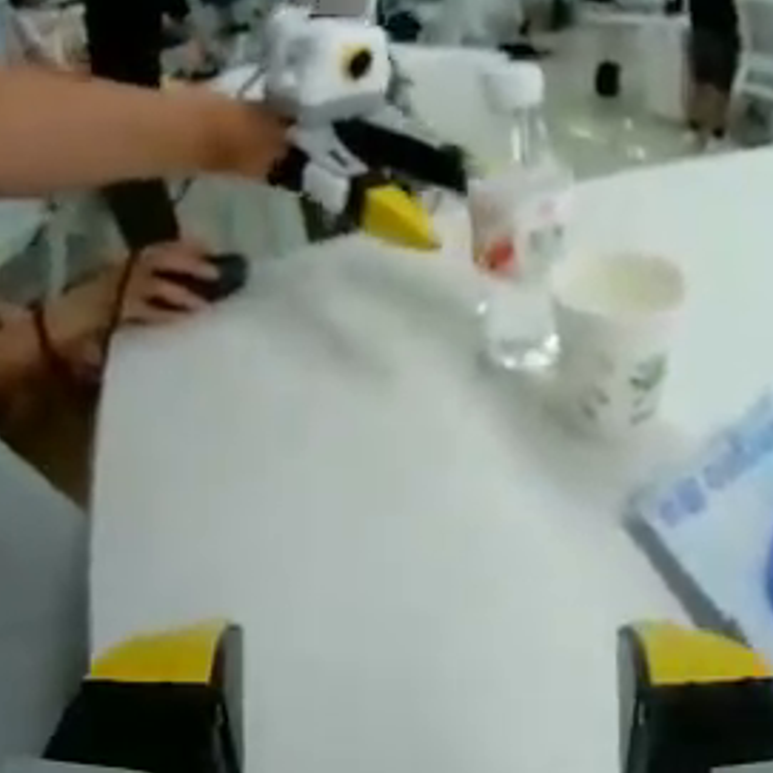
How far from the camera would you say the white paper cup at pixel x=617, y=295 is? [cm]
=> about 30.1 centimeters
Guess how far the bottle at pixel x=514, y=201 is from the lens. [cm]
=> about 31.1 centimeters
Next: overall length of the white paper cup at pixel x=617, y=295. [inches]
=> about 3.8 inches
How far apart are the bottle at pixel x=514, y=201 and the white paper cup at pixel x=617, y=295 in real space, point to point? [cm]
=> about 7.3 centimeters
